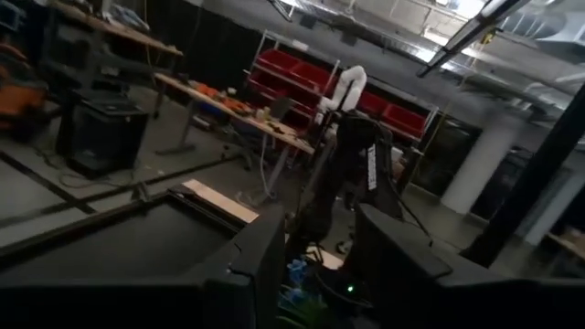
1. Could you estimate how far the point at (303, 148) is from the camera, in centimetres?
It's about 283 centimetres away.
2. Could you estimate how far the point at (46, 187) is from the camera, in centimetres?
196 centimetres, roughly.
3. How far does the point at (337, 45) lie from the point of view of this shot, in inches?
Maybe 182 inches.
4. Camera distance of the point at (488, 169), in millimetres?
Its depth is about 4899 millimetres.
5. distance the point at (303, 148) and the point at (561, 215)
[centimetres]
Somewhere around 477 centimetres.
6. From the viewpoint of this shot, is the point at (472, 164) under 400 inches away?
yep
